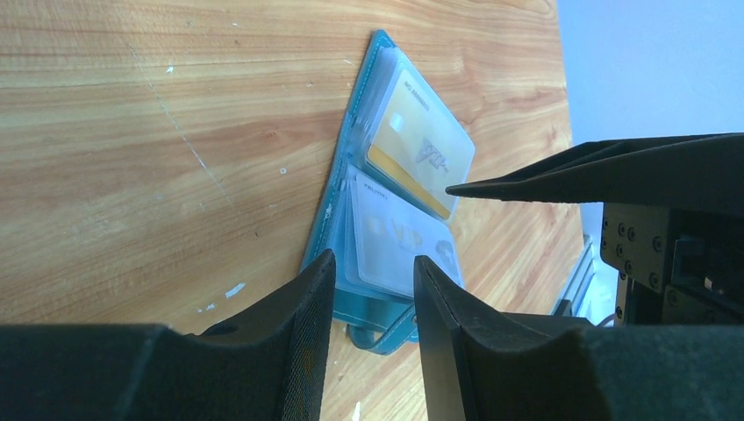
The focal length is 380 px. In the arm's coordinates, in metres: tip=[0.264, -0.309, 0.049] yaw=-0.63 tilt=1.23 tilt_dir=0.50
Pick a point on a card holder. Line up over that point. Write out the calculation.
Card holder: pixel (362, 232)
Spot straight below the gripper: (308, 261)
Offset right in the image ~ 0.013 m
Offset up in the image ~ 0.013 m
Image right, in the arm's axes = (cos(yaw), sin(yaw)) = (cos(-0.63), sin(-0.63)) = (0.808, -0.589)
Image up, in the arm's axes = (-sin(yaw), cos(yaw)) = (0.589, 0.808)
Move = offset right * image right + offset up * image up = 0.013 * (0.808, -0.589) + 0.013 * (0.589, 0.808) = (0.018, 0.003) m
New position = tip + move = (0.264, -0.309) + (0.018, 0.003) = (0.282, -0.306) m
Length of the move = sqrt(0.018**2 + 0.003**2) = 0.018 m
Lined up before moving (within 0.02 m)? 0.018 < 0.02, so yes
